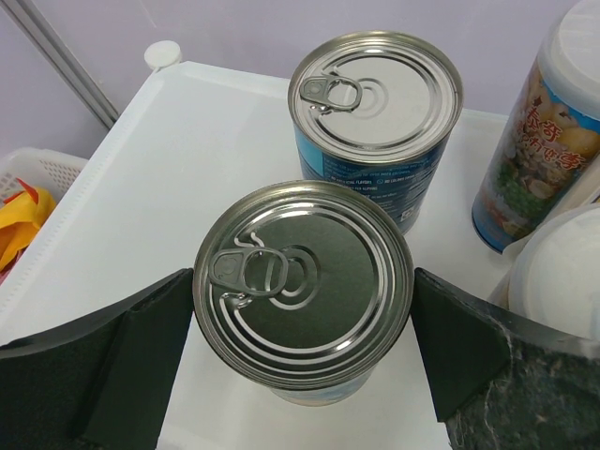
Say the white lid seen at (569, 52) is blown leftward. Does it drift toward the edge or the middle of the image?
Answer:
the middle
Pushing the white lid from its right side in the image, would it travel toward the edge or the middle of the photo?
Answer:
the middle
